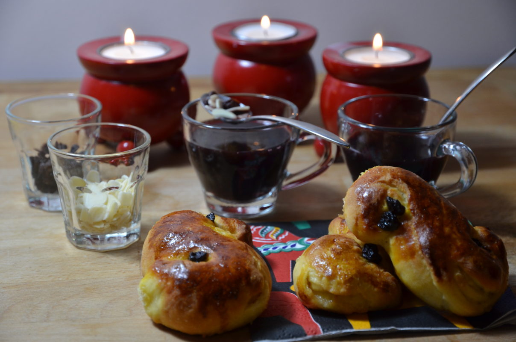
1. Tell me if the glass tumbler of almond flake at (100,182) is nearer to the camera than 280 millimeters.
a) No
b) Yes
a)
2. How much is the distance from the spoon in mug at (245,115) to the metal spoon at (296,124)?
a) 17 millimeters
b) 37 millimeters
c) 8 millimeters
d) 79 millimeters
b)
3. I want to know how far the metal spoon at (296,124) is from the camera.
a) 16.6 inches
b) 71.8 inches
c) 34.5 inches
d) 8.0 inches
a)
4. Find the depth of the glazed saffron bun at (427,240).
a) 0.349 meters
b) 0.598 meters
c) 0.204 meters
a)
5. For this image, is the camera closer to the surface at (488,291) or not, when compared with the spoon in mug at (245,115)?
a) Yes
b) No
a)
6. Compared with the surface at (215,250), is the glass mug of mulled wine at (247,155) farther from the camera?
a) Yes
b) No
a)
